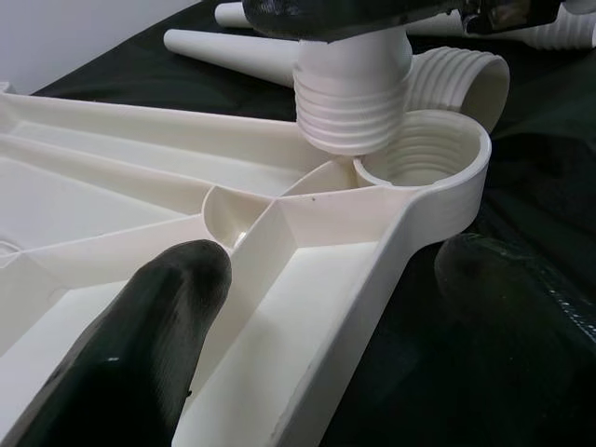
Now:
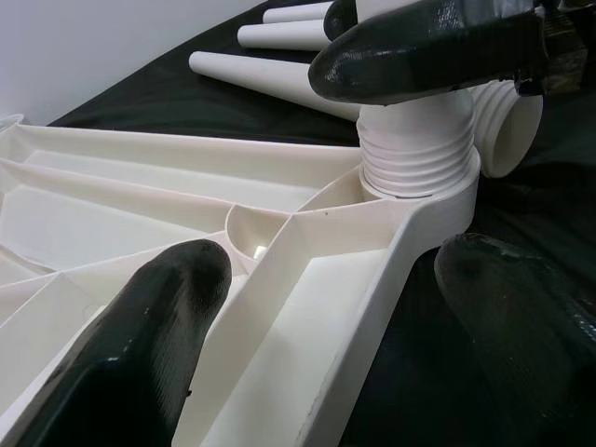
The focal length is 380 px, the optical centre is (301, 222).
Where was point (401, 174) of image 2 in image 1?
moved
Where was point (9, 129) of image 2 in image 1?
out of view
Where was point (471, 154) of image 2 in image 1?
moved
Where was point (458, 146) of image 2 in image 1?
moved
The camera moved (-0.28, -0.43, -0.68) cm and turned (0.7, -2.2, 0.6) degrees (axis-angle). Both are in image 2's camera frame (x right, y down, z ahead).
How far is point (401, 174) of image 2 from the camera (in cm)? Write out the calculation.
Same point in image 1: it moved, so can't triangulate
Estimated depth: about 15.0 cm
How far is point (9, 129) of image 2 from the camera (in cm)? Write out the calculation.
Same point in image 1: out of view, so can't triangulate
Estimated depth: about 43.4 cm
